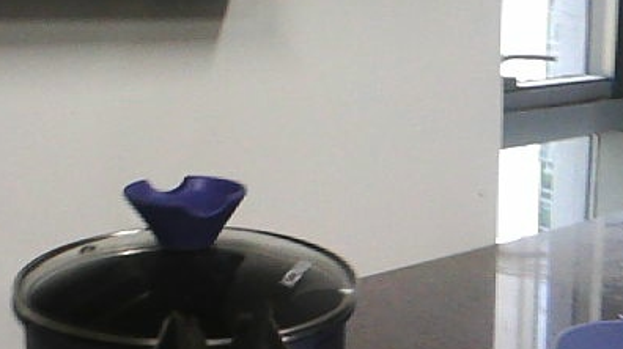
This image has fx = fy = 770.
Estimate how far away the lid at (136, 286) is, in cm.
36.8
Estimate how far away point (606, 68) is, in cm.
165.9
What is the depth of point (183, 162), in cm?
68.0
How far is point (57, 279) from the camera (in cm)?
37.4
